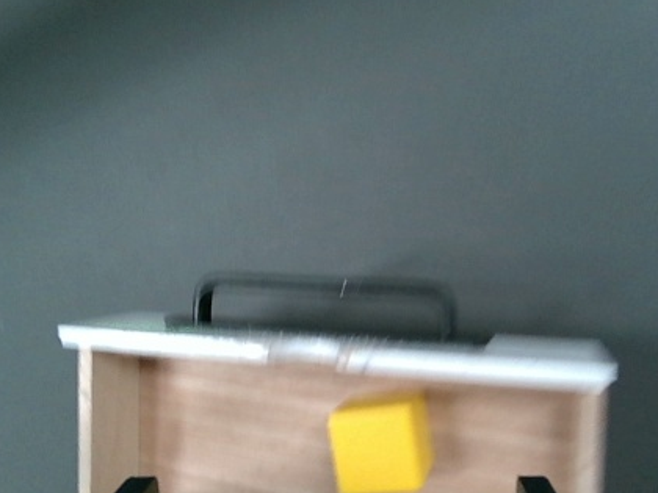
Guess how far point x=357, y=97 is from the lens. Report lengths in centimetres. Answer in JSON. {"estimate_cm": 49}
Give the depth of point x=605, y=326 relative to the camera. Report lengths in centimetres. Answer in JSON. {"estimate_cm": 45}
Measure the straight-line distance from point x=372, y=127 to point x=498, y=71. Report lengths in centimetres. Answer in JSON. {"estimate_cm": 11}
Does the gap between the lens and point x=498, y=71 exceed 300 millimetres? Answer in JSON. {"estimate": true}
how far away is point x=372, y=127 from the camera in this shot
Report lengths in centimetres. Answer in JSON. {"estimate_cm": 49}
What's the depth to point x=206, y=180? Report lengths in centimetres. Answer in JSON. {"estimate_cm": 53}
